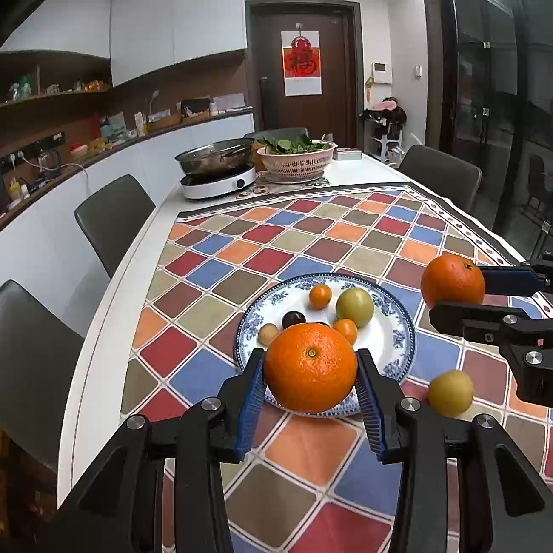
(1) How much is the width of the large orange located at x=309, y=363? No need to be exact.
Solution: about 0.04 meters
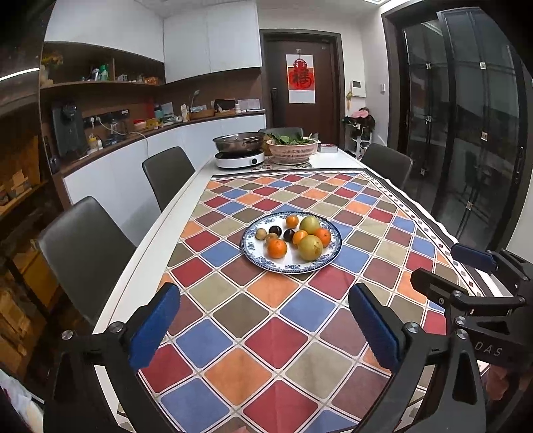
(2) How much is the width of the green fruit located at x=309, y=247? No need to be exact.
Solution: about 0.05 meters
